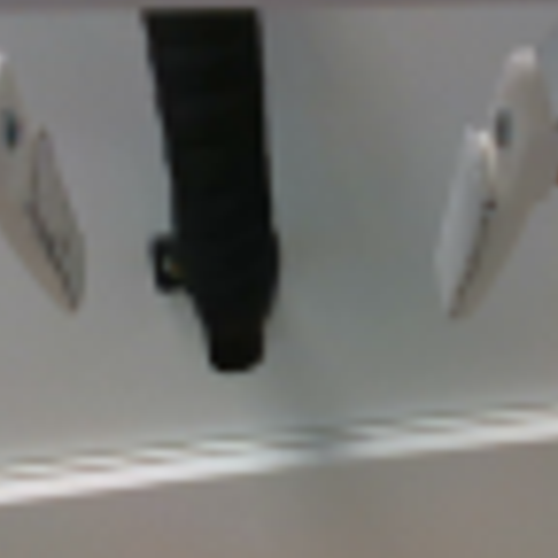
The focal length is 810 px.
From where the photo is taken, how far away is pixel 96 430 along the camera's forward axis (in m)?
0.35

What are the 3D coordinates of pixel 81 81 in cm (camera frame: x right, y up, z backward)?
(-6.6, 6.6, -27.2)

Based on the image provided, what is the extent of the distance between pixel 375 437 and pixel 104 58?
0.20 m

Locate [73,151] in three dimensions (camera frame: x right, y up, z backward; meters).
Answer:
(-0.071, 0.045, -0.285)

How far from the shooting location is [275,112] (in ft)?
0.94

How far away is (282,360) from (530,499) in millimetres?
140

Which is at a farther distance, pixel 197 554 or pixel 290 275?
pixel 197 554

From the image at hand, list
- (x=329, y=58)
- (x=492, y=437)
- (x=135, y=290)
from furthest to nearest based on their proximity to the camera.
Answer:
(x=492, y=437) → (x=135, y=290) → (x=329, y=58)

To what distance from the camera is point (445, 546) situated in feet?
1.29

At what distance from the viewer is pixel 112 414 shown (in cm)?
34.8

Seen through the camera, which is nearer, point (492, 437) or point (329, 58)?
point (329, 58)

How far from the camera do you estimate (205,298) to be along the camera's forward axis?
0.24 m

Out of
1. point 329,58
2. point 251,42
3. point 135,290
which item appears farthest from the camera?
point 135,290

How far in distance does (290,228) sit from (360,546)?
0.552 ft

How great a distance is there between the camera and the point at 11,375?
333mm

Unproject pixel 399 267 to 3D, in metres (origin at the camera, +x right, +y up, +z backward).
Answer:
(0.047, 0.005, -0.321)

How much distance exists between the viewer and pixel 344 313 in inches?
13.04

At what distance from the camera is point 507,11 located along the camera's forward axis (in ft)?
0.90

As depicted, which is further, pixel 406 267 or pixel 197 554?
pixel 197 554

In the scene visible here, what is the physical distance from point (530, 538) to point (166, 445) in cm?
18.2

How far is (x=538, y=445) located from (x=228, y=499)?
0.14 m

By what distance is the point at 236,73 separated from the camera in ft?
0.66

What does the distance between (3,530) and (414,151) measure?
0.24 meters
